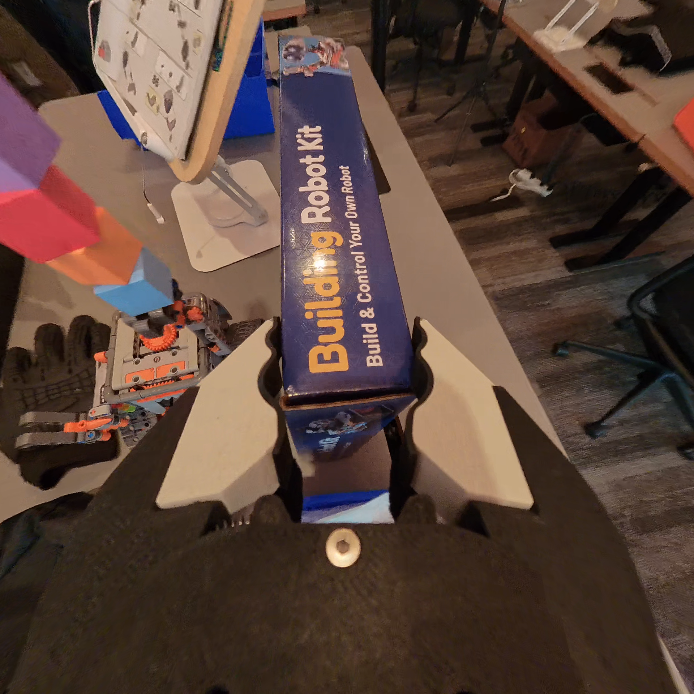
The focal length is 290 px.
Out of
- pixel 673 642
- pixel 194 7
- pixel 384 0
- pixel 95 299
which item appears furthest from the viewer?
pixel 673 642

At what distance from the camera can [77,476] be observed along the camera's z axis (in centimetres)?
32.6

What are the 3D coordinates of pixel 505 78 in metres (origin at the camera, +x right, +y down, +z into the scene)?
(1.340, -2.272, 2.461)

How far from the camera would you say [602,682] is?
37 mm

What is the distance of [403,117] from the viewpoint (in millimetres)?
2402

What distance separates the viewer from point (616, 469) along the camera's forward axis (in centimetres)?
122.3

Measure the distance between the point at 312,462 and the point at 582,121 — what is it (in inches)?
74.72

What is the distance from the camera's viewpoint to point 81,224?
0.380 feet

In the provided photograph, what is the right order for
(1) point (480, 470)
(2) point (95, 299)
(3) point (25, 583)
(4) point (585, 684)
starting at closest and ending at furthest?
(4) point (585, 684), (1) point (480, 470), (3) point (25, 583), (2) point (95, 299)

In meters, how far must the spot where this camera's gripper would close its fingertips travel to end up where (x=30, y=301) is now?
0.553

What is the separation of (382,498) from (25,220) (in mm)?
226

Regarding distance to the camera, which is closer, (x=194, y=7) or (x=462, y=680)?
(x=462, y=680)

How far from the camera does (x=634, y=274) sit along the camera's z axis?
1.624 m

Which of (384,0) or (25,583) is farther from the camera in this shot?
(384,0)

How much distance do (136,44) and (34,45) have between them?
13.828 feet

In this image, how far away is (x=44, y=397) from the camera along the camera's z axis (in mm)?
337

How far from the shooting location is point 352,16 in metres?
3.133

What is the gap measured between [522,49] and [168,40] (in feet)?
7.356

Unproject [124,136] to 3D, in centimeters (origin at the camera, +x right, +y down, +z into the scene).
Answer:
(-41.7, -39.4, 54.5)

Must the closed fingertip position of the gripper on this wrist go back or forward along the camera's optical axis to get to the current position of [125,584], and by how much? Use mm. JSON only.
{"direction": "back", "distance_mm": 104}

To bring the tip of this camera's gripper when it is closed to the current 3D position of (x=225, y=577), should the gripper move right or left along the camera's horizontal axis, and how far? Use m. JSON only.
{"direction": "left", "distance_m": 0.020}

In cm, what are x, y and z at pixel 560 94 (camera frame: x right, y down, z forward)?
(104.9, -123.9, 143.1)

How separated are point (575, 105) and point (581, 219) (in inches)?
27.04

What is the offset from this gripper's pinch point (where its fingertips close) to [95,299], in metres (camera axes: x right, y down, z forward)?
(-0.371, -0.056, 0.277)

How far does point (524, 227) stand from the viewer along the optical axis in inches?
71.74

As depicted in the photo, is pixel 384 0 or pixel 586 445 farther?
pixel 586 445

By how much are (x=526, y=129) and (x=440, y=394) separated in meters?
2.604
